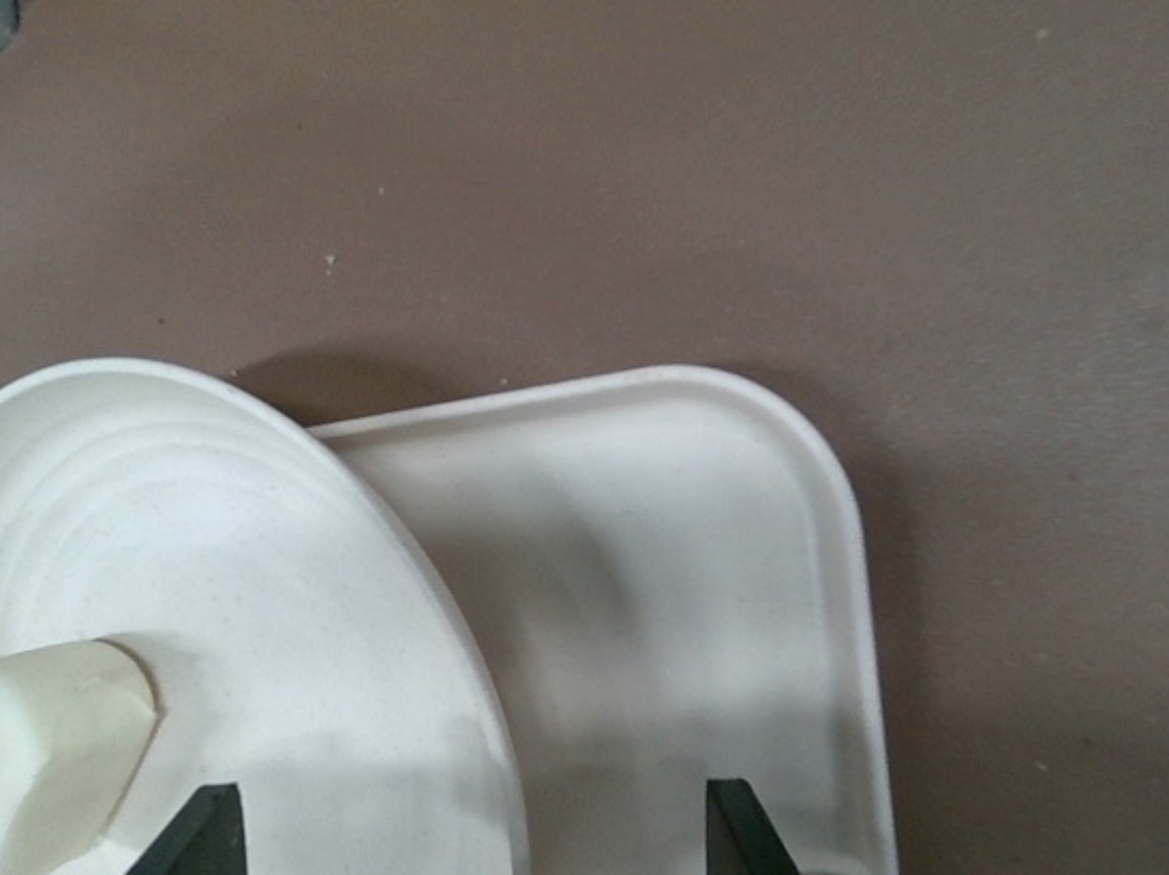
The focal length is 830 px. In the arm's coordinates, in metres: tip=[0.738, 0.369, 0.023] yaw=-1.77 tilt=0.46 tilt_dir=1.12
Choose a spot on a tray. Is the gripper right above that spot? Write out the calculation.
Tray: at (641, 538)
Spot straight below the gripper: (509, 777)
Offset right in the picture ≈ 0.026 m
Offset up in the picture ≈ 0.051 m
Picture right, in the arm's axes = (cos(yaw), sin(yaw)) = (cos(-1.77), sin(-1.77)) = (-0.198, -0.980)
Picture up, in the arm's axes = (-sin(yaw), cos(yaw)) = (0.980, -0.198)
Move = offset right × picture right + offset up × picture up = 0.026 × (-0.198, -0.980) + 0.051 × (0.980, -0.198) = (0.045, -0.036) m
New position = tip + move = (0.738, 0.369) + (0.045, -0.036) = (0.783, 0.333) m
Distance to move = √(0.045² + (-0.036)²) = 0.058 m
Lined up (within 0.02 m)? 0.058 ≥ 0.02, so no
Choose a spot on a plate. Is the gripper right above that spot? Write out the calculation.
Plate: at (135, 505)
Spot straight below the gripper: (509, 777)
Offset right in the picture ≈ -0.109 m
Offset up in the picture ≈ 0.059 m
Picture right, in the arm's axes = (cos(yaw), sin(yaw)) = (cos(-1.77), sin(-1.77)) = (-0.198, -0.980)
Picture up, in the arm's axes = (-sin(yaw), cos(yaw)) = (0.980, -0.198)
Move = offset right × picture right + offset up × picture up = -0.109 × (-0.198, -0.980) + 0.059 × (0.980, -0.198) = (0.079, 0.095) m
New position = tip + move = (0.738, 0.369) + (0.079, 0.095) = (0.817, 0.464) m
Distance to move = √(0.079² + 0.095²) = 0.124 m
Lined up (within 0.02 m)? 0.124 ≥ 0.02, so no
